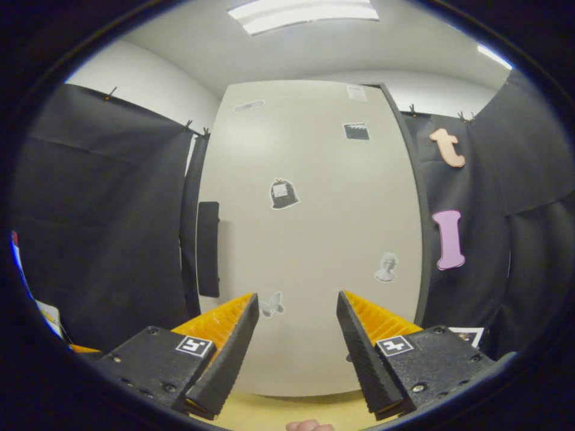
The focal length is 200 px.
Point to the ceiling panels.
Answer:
[302,15]

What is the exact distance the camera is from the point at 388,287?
0.727 feet

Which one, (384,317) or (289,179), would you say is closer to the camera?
(384,317)

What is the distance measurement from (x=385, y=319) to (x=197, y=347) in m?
0.10

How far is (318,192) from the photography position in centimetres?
26.5

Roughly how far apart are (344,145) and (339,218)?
129 mm

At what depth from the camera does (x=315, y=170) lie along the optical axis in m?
0.27

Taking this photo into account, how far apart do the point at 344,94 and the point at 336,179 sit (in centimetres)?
21.2

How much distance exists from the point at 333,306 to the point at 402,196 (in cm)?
20.2

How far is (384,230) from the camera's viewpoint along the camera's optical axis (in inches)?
9.35

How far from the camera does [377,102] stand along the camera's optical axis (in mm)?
275

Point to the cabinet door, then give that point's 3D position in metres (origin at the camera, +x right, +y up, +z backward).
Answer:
(311, 239), at (0.032, -0.037, -0.255)

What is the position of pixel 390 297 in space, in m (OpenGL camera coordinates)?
(0.142, -0.130, -0.218)

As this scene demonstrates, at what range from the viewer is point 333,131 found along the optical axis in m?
0.28

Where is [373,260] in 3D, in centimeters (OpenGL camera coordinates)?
(11.5, -6.8, -23.4)

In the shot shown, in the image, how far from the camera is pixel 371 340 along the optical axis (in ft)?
0.23

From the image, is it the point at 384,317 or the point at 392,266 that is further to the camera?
the point at 392,266

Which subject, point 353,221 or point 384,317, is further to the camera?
point 353,221

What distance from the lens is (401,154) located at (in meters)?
0.25
